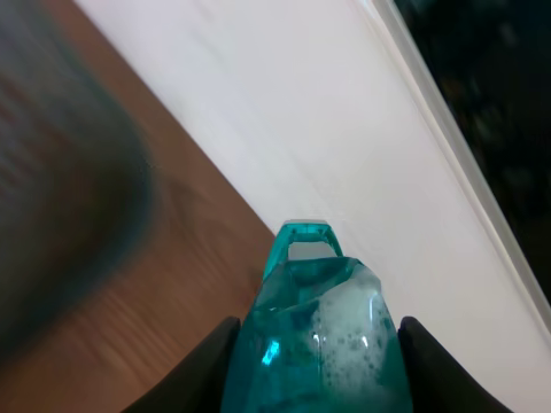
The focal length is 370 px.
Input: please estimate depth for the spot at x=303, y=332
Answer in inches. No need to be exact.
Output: 3 inches
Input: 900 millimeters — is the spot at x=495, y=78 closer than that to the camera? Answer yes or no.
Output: yes
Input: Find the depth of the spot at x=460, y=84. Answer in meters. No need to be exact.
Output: 0.51 meters
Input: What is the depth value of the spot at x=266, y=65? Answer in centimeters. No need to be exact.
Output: 52 centimeters
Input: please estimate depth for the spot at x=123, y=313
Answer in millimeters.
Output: 478 millimeters
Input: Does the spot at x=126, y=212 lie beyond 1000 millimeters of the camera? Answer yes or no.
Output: no
